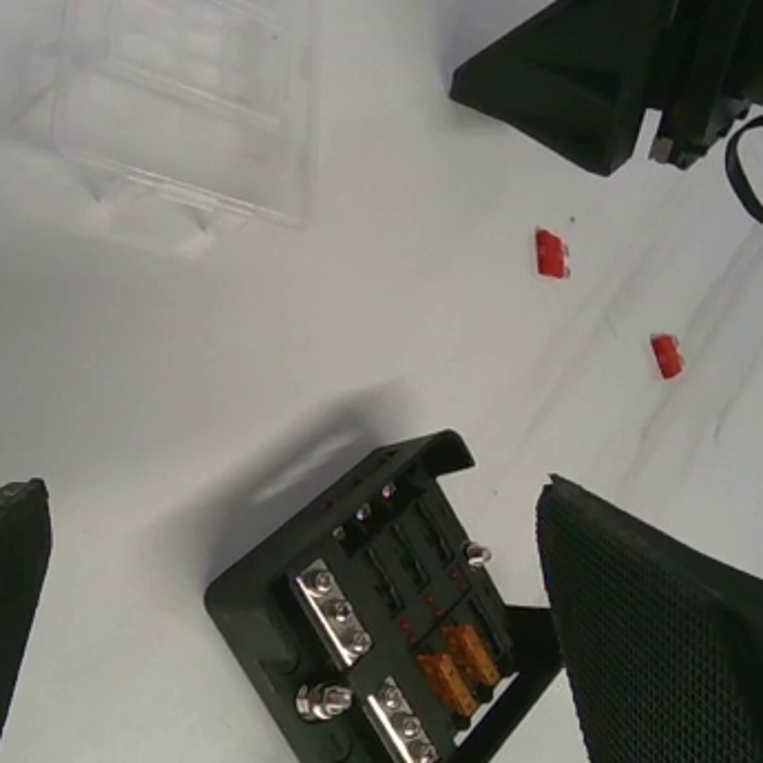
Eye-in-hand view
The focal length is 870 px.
The estimated depth of the red fuse near (669, 346) from the camera is 39.2cm.
The silver screw near (319, 704) appears at a camera distance of 23.7cm.
With respect to the gripper tips, the lateral displacement of the silver screw near (319, 704) is 1.4cm to the right.
